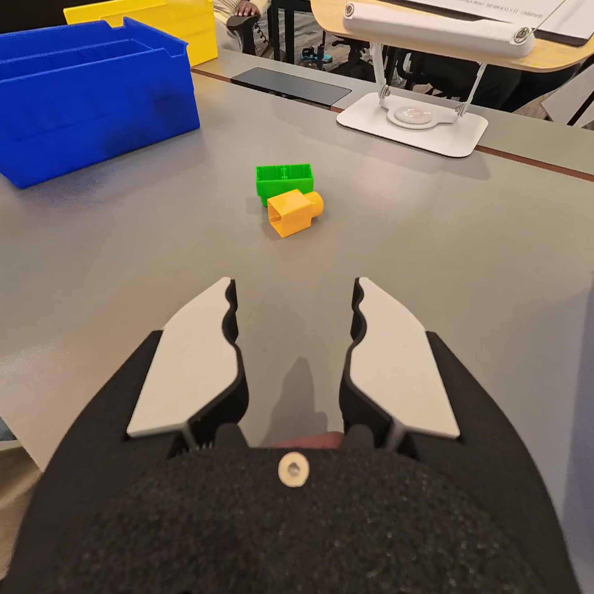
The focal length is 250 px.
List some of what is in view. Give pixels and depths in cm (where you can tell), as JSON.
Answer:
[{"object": "yellow bin", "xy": [180, 32]}, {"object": "orange one-stud block", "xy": [293, 213], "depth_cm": 25.6}, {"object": "white stand", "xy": [414, 125], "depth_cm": 41.0}, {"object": "green two-stud block", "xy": [284, 181], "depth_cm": 27.1}, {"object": "blue bin", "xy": [93, 96], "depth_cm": 30.6}]

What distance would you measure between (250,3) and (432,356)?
175.6 cm

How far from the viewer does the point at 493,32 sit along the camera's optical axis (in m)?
0.25

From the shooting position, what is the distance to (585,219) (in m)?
0.29

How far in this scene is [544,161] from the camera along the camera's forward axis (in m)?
0.37

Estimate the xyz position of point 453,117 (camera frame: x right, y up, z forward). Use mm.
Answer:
(270, 310, 429)

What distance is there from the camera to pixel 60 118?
300mm

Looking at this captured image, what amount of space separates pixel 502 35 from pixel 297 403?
403 millimetres

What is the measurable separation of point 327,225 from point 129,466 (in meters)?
0.27

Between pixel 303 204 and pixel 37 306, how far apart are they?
0.27 m

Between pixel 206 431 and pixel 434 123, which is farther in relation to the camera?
pixel 434 123

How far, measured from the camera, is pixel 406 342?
8.5 cm

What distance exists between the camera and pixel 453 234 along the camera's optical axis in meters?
0.28

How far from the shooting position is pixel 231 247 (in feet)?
0.88

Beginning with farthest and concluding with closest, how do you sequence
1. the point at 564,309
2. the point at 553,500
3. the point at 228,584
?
the point at 564,309
the point at 553,500
the point at 228,584

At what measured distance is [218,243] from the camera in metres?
0.27

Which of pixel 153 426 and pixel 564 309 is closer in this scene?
pixel 153 426

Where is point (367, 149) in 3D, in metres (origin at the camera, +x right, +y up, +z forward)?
(0.108, 0.226, 0.383)
